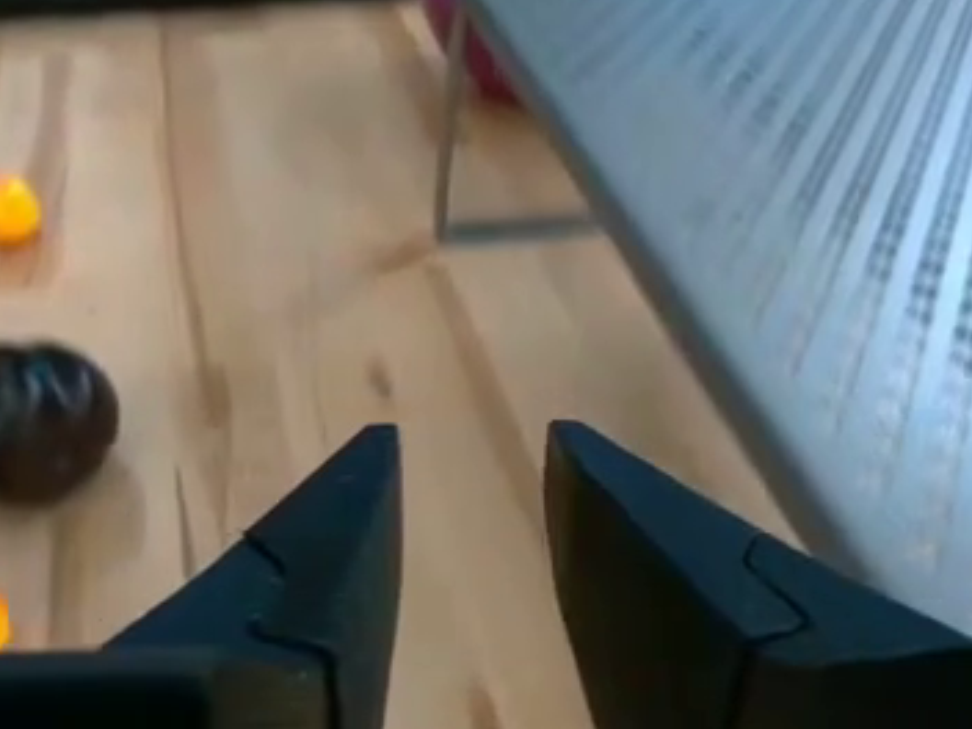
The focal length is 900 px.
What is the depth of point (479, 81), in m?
0.561
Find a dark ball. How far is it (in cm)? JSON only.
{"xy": [28, 396], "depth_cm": 29.0}
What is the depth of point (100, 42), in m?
0.596
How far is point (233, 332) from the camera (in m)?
0.392
